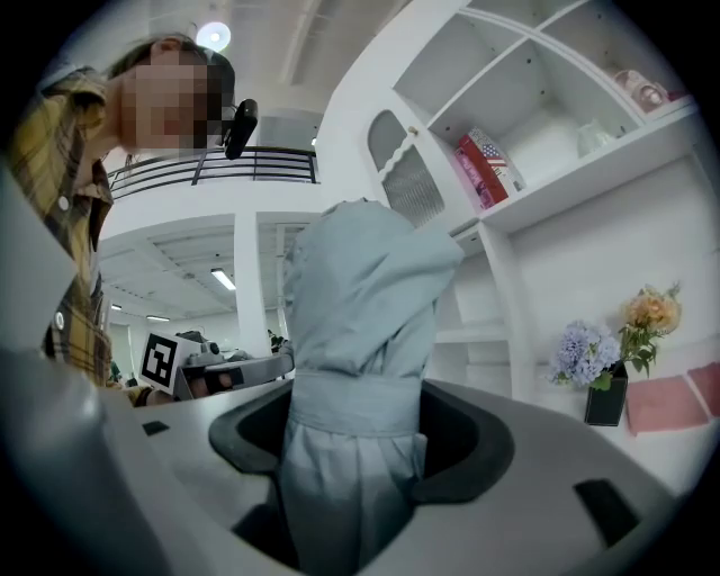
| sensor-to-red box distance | 0.301m. |
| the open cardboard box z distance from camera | Not visible. |
